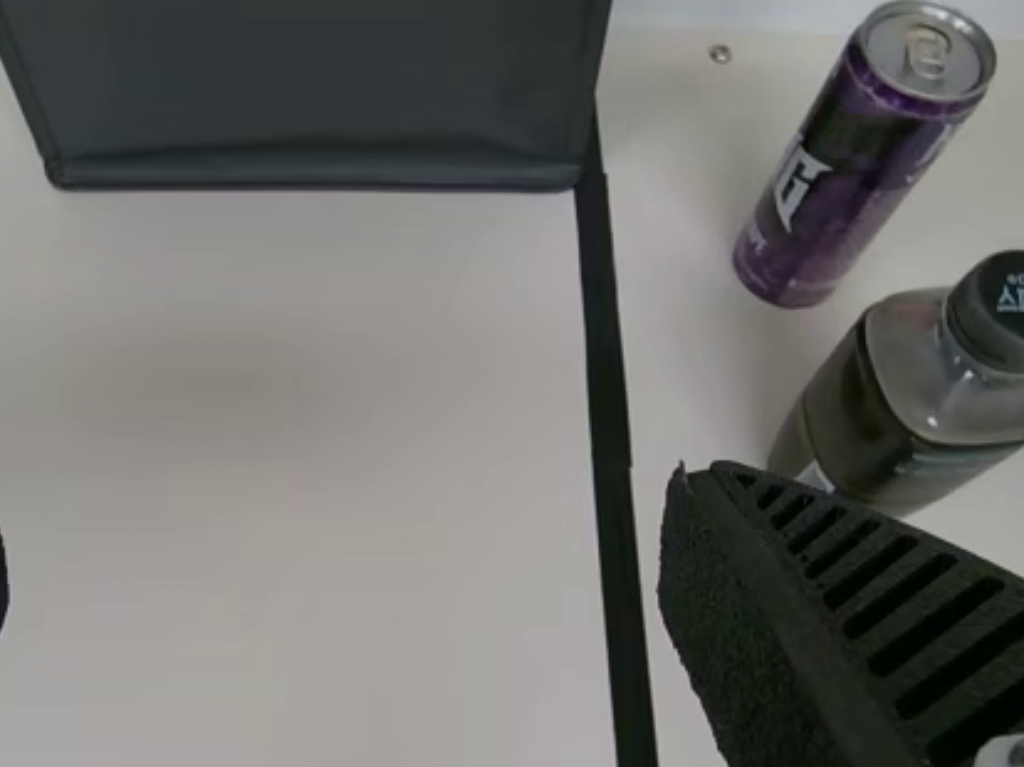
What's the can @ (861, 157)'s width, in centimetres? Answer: 5.5 cm
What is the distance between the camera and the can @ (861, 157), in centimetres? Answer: 40.8 cm
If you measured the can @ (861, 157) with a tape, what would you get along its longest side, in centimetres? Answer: 15.6 cm
